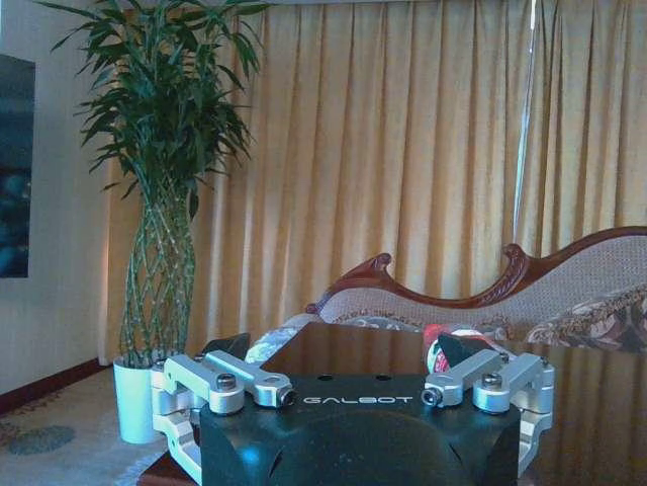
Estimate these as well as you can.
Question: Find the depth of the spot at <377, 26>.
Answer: 2.31 meters

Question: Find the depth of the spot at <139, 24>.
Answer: 1.75 meters

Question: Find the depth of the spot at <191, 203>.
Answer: 1.97 meters

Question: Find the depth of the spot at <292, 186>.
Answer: 2.39 meters

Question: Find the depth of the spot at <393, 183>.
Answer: 2.29 meters

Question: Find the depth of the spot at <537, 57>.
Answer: 2.18 meters

